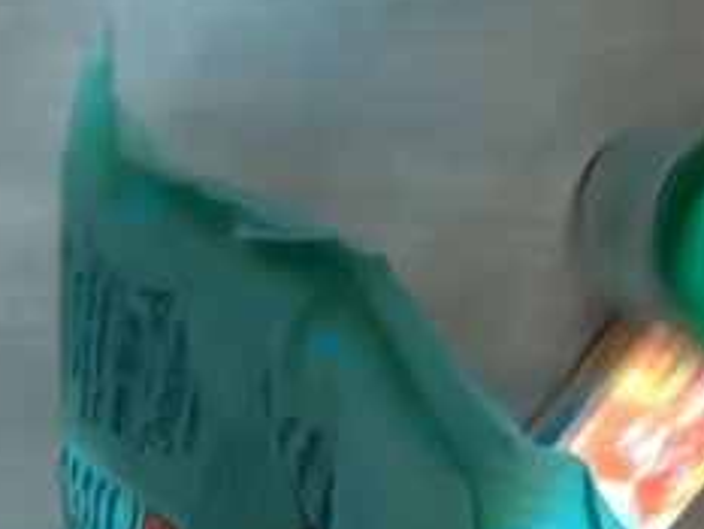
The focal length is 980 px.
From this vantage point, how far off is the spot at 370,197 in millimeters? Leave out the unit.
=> 320
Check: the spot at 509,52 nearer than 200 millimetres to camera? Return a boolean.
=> False
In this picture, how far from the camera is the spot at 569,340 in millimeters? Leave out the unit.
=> 336
